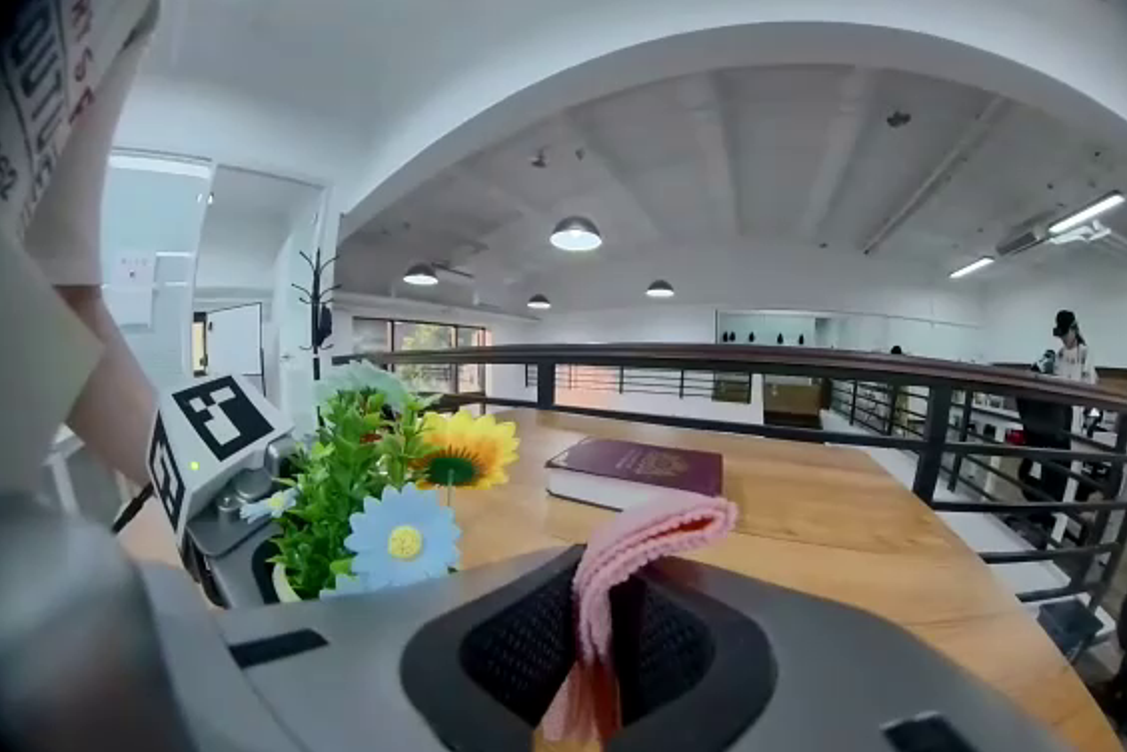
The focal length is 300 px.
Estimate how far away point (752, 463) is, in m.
0.545
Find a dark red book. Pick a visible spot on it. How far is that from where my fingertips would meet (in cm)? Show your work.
Where the fingertips would meet: at (582, 544), depth ≈ 10.7 cm
Dark red book: at (602, 473), depth ≈ 37.3 cm
Ahead = object depth - fingertip depth = 37.3 - 10.7 = 26.6 cm
Right of the fingertips ≈ 0.9 cm
Down from the fingertips ≈ 3.6 cm
Straight-line distance = sqrt(ahead^2 + right^2 + down^2) = sqrt(26.6^2 + 0.9^2 + 3.6^2) = 26.9 cm
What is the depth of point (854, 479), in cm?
44.4
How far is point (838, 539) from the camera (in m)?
0.282
